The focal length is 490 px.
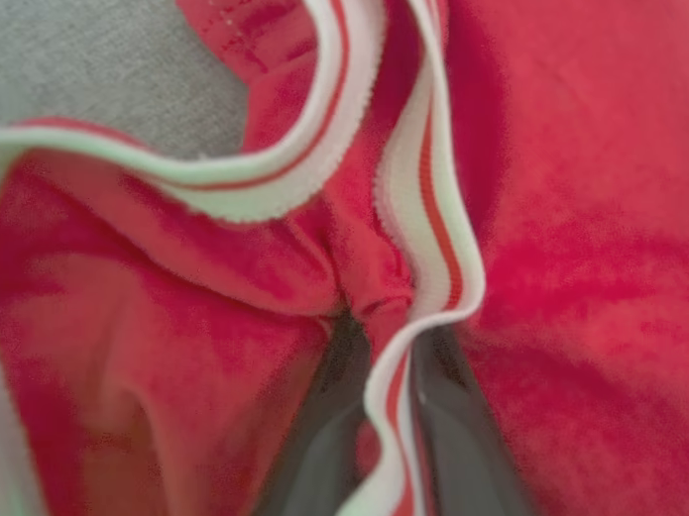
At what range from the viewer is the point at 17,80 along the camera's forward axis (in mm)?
108

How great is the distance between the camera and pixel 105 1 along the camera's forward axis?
0.377 feet

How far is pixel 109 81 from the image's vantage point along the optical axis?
0.11 metres

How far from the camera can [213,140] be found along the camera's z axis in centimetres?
10.7

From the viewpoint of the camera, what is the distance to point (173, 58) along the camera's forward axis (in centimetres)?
11.2

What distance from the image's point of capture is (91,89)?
0.355 ft
